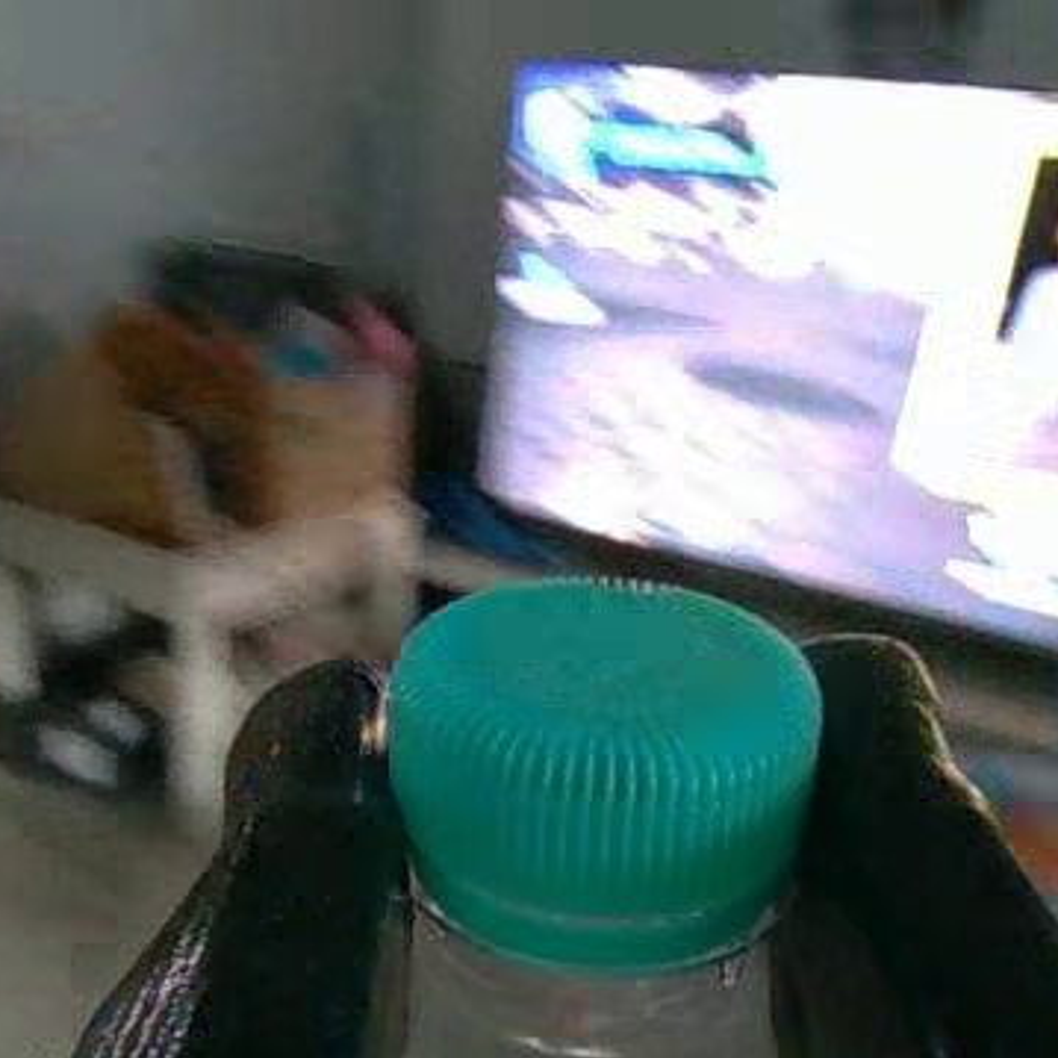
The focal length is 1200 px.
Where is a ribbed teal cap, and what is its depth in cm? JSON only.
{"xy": [602, 738], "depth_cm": 7.3}
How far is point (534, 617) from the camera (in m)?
0.087
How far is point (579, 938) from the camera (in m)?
0.075
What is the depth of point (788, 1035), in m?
0.082
